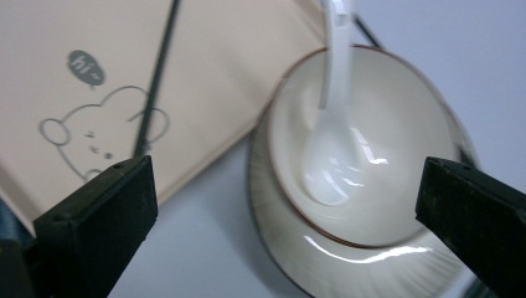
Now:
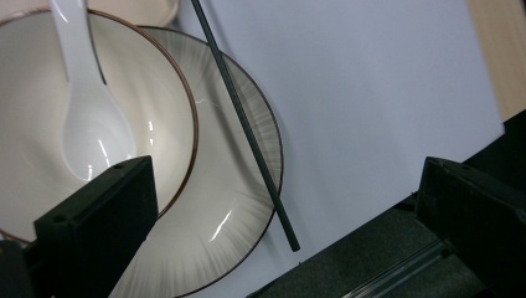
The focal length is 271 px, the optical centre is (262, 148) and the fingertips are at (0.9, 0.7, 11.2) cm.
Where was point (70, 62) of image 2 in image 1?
[329, 90]
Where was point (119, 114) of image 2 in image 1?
[351, 139]
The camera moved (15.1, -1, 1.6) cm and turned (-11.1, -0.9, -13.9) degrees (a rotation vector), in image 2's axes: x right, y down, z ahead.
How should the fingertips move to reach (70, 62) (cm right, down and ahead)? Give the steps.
Match in image 1: (329, 90)
Lens distortion: small
With the camera's turn undone = (329, 90) rotated by (11.1, 0.9, 13.9) degrees = (357, 52)
Disparity in x = 357 − 70 = 287 px
Pixels from centre = 357 − 262 = 95 px
Depth = (focal length × move right − pixels from centre × move ahead) / disparity = (271 × 15.1 − 95 × 1.6) / 287 = (4092.1 − 152) / 287 = 3940.1 / 287 = 13.7 cm
Right of the camera ≈ -9.9 cm
Down from the camera ≈ -4.4 cm
From the fingertips = (right, down, depth) − fingertips = (-9.9, -4.4, 13.7) − (0.9, 0.7, 11.2) = (-10.8, -5.1, 2.5) cm
Would the fingertips close on that exact spot? no
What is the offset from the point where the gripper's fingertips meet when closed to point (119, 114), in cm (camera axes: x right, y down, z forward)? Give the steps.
Match in image 1: (351, 139)
Lens distortion: small
With the camera's turn undone = (351, 139) rotated by (11.1, 0.9, 13.9) degrees = (363, 109)
Disparity in x = 363 − 119 = 244 px
Pixels from centre = 363 − 262 = 101 px
Depth = (focal length × move right − pixels from centre × move ahead) / disparity = (271 × 15.1 − 101 × 1.6) / 244 = (4092.1 − 161.6) / 244 = 3930.5 / 244 = 16.1 cm
Right of the camera = (x − centre x) × depth / focal length = (119 − 262) × 16.1 / 271 = -8.5 cm
Down from the camera = (y − centre y) × depth / focal length = (114 − 148) × 16.1 / 271 = -2.0 cm
From the fingertips = (right, down, depth) − fingertips = (-8.5, -2.0, 16.1) − (0.9, 0.7, 11.2) = (-9.4, -2.7, 4.9) cm
Would the fingertips close on that exact spot? no
